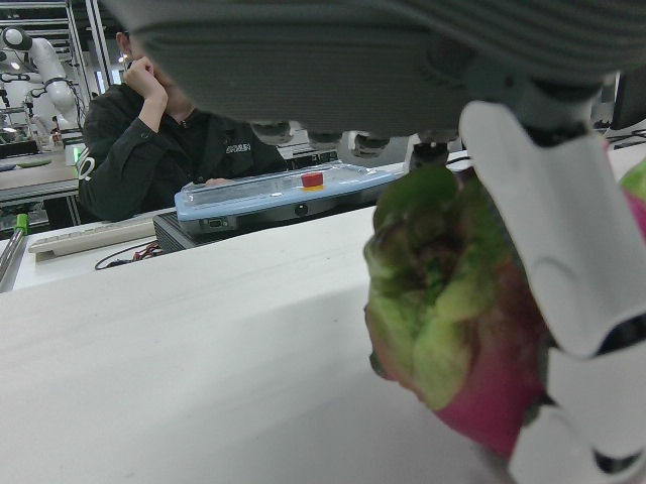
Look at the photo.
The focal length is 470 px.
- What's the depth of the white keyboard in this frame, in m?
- ~0.868 metres.
